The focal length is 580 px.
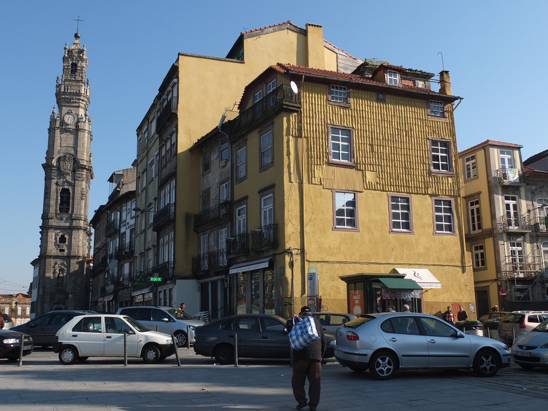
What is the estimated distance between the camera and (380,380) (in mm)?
12664

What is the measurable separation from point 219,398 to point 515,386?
20.2ft

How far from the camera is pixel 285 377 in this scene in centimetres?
1347

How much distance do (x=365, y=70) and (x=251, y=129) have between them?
23.6 ft

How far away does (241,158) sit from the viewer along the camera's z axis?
3099cm

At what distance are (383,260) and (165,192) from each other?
17860 mm

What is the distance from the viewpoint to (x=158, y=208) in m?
41.4

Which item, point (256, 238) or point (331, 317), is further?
point (256, 238)

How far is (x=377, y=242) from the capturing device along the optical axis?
27747mm

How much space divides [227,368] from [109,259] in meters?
46.3

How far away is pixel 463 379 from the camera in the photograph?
13166mm

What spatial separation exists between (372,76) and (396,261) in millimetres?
10043

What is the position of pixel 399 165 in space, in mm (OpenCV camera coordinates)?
(6197, -1977, 29181)

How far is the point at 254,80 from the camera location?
98.8 ft

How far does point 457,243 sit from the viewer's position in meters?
29.3

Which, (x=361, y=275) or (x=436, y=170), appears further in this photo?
(x=436, y=170)

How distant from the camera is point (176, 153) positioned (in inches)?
1444

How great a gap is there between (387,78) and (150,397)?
77.6 ft

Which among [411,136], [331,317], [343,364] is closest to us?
[343,364]

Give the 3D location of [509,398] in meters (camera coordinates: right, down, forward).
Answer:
(4.20, 3.44, 10.57)

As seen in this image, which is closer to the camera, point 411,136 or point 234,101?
point 411,136

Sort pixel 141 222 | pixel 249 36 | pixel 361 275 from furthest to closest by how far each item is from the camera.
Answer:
pixel 141 222 > pixel 249 36 > pixel 361 275

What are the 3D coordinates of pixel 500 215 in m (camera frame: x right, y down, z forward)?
(14.89, 0.69, 38.90)
